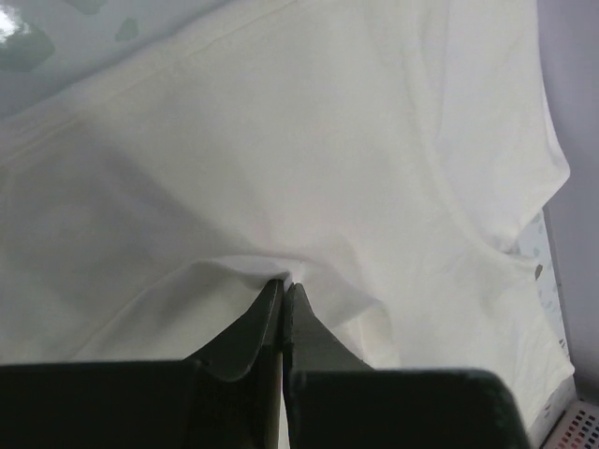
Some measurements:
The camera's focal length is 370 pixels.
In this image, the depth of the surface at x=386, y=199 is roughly 20.0 cm.
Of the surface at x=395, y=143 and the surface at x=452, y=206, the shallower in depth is the surface at x=395, y=143.
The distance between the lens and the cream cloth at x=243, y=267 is 15.9 cm.
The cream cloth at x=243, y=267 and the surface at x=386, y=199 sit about 8.8 cm from each other.
